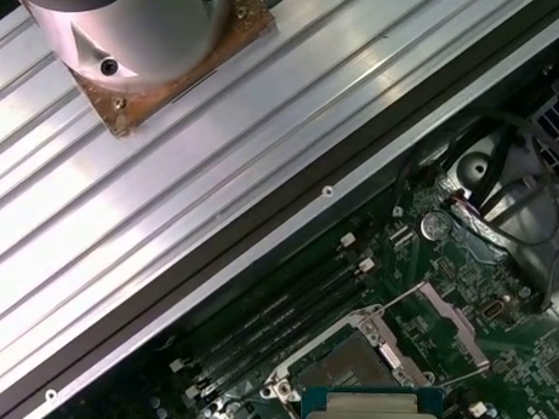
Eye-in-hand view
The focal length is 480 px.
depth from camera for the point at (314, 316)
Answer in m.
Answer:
Somewhere near 0.328 meters.
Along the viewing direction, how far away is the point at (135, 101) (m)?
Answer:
Depth: 0.388 meters.
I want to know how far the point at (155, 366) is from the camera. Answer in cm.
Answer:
About 34.0 centimeters.
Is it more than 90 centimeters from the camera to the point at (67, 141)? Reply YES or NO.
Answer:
NO
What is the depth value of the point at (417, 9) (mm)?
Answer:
382 millimeters, roughly.
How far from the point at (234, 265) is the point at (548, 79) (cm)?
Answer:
The distance is about 23.8 centimeters.
